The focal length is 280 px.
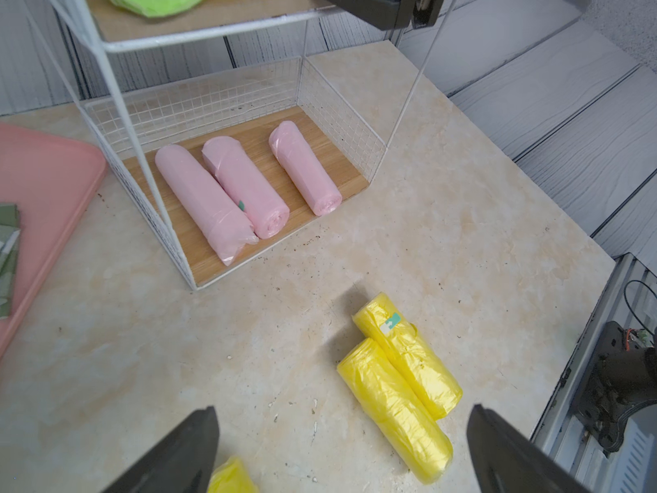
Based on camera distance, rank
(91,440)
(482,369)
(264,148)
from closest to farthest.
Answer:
(91,440)
(482,369)
(264,148)

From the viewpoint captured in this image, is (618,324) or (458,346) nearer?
(458,346)

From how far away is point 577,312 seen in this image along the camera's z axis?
45.2 centimetres

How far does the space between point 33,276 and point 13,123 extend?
0.204 metres

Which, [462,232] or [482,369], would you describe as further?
[462,232]

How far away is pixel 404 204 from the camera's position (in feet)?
1.506

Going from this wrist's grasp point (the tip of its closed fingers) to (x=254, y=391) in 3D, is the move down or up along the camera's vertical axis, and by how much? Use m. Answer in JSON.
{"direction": "down", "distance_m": 0.085}

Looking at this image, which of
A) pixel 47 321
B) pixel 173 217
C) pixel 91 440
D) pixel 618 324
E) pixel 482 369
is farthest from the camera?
pixel 618 324

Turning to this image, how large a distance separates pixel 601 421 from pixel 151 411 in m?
0.543

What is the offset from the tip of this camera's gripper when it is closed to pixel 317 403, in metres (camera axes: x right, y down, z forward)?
(-0.014, 0.102, 0.196)

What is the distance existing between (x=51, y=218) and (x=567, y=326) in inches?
28.01

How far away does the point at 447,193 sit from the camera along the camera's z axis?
502 mm

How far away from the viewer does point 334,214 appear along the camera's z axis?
412 mm

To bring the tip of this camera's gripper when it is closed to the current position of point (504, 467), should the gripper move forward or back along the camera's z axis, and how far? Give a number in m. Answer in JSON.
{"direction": "back", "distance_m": 0.024}

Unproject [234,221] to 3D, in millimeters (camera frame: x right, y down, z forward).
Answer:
(-101, -24, 302)

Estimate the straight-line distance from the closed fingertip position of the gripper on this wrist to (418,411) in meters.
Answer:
0.217

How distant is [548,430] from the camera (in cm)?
33.9

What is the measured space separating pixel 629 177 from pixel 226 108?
2.480 feet

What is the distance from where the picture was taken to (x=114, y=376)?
0.846 feet

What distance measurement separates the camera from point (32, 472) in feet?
0.709

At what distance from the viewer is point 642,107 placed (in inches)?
18.94

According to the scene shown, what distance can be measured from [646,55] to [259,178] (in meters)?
0.652

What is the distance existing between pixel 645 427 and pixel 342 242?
0.506m

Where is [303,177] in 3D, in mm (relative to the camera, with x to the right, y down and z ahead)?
(-31, -83, 367)

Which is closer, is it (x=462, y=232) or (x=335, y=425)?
(x=335, y=425)

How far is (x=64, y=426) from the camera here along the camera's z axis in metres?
0.233

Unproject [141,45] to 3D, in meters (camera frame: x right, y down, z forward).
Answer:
(-0.081, -0.081, 0.127)
